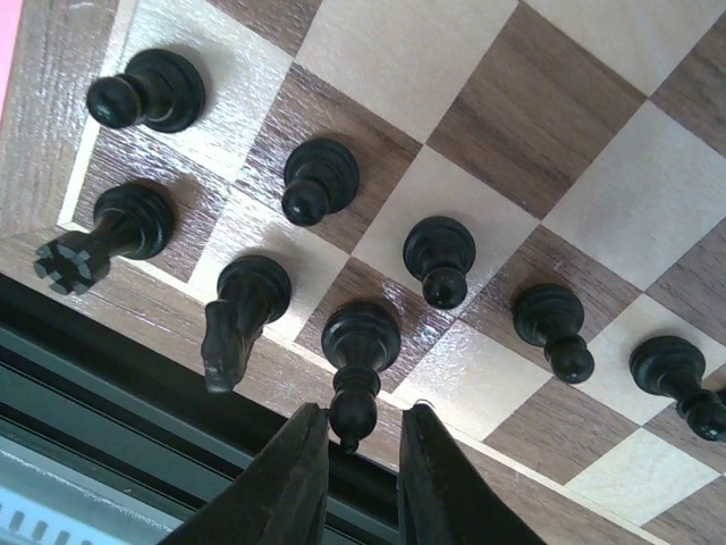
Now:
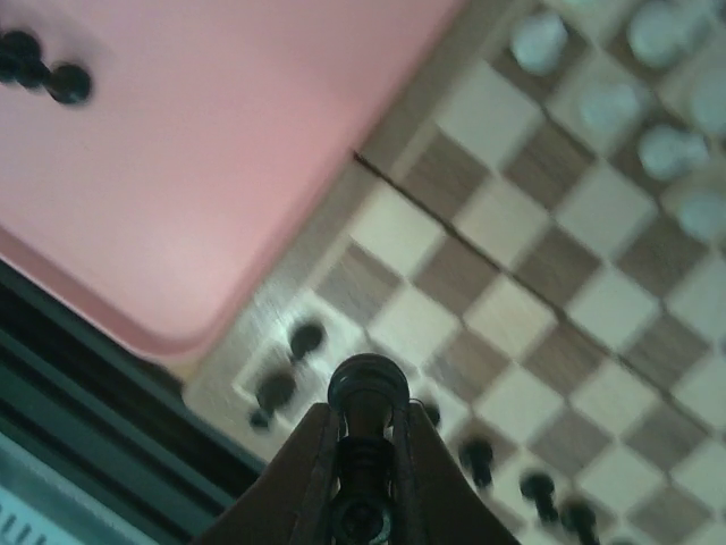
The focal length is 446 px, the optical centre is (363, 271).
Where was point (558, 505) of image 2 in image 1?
[702, 392]
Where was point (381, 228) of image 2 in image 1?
out of view
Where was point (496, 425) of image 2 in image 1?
[591, 249]
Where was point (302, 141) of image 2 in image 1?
out of view
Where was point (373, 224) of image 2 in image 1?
out of view
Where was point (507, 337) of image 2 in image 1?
[632, 29]
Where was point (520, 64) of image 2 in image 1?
out of view
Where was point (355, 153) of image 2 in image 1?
out of view
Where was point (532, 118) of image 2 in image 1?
out of view
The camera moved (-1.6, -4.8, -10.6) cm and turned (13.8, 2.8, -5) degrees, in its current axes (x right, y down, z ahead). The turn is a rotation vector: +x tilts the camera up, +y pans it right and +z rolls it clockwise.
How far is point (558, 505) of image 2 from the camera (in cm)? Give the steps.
Same point in image 1: (702, 392)
Lens distortion: small
With the camera's turn undone = (702, 392) rotated by (-13.8, -2.8, 5) degrees = (686, 543)
Disparity in x = 686 - 558 = 128 px
Pixels from centre = 686 - 363 = 323 px
Depth = (focal length * move right - pixels from centre * move ahead) / disparity = (446 * (-1.6) - 323 * (-10.6)) / 128 = (-713.6 - (-3423.8)) / 128 = 2710.2 / 128 = 21.2 cm
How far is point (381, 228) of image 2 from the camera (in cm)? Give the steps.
Same point in image 1: out of view, so can't triangulate
Depth ~ 18.9 cm
